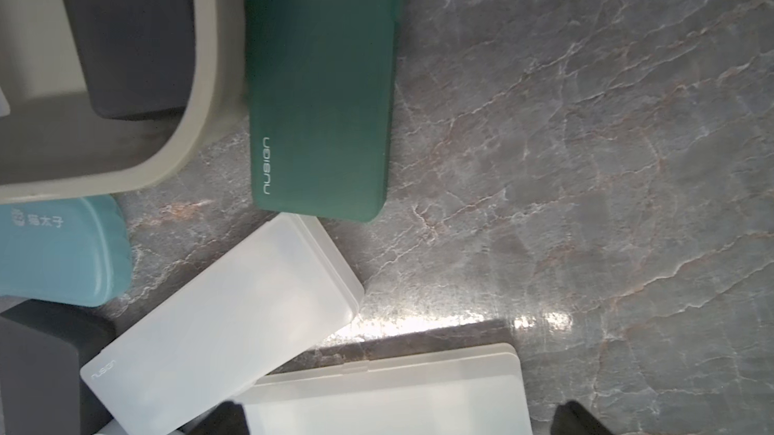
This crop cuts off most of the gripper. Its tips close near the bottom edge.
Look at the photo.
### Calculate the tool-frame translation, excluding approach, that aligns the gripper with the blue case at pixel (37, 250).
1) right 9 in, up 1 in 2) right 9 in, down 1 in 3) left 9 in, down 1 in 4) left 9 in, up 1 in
3)

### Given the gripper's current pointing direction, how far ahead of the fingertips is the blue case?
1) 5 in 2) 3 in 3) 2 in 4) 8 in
1)

